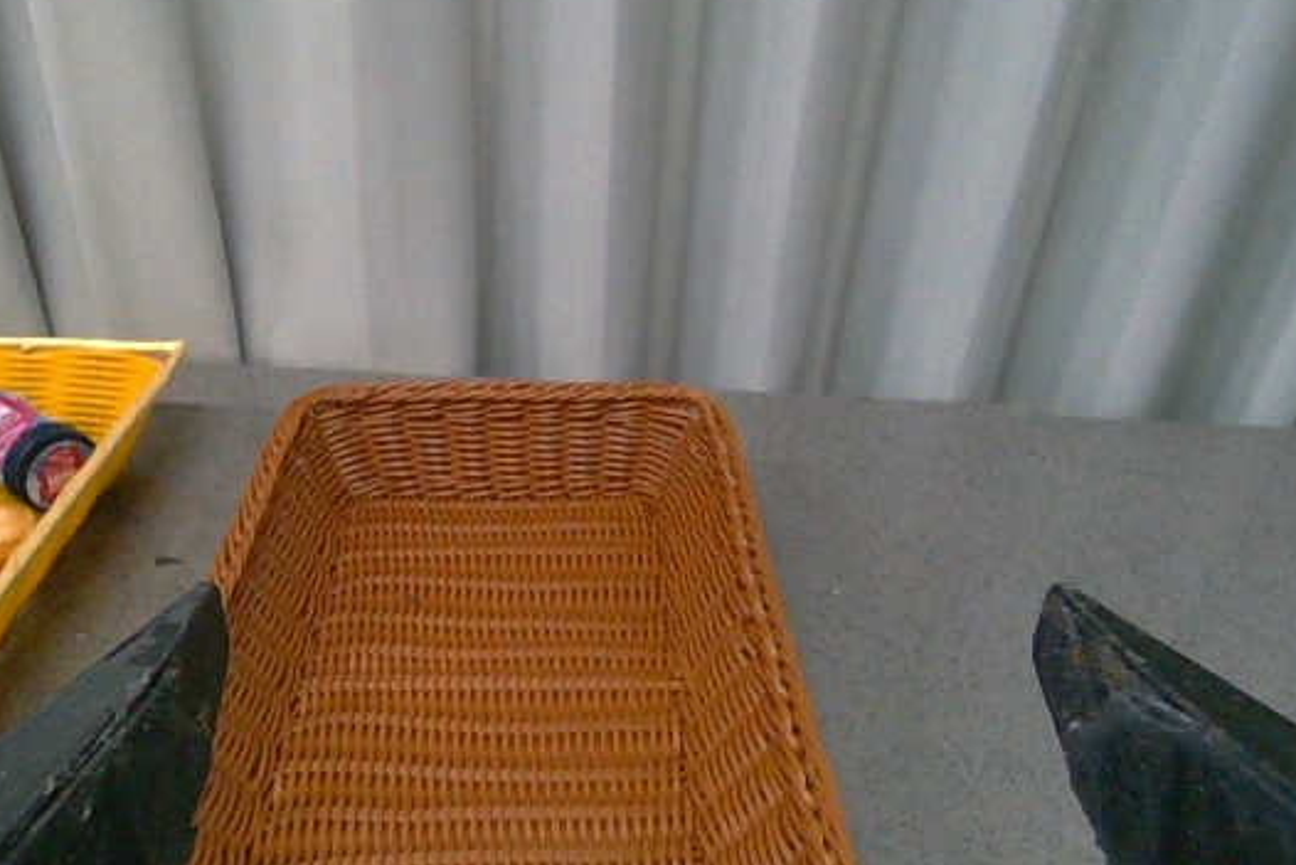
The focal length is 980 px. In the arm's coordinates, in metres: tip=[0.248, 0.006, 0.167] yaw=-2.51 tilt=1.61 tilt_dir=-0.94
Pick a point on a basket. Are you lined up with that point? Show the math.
Basket: pixel (516, 720)
Where the gripper would land if lowered straight down: below the picture
Gap right in the picture: about -0.020 m
Gap up in the picture: about 0.229 m
Picture right, in the arm's axes = (cos(yaw), sin(yaw)) = (cos(-2.51), sin(-2.51)) = (-0.807, -0.590)
Picture up, in the arm's axes = (-sin(yaw), cos(yaw)) = (0.590, -0.807)
Move = gap right * picture right + gap up * picture up = -0.020 * (-0.807, -0.590) + 0.229 * (0.590, -0.807) = (0.151, -0.173) m
Target = tip + move = (0.248, 0.006) + (0.151, -0.173) = (0.399, -0.167) m
Distance to move = sqrt(0.151^2 + (-0.173)^2) = 0.230 m
Lined up (within 0.02 m)? 0.230 >= 0.02, so no
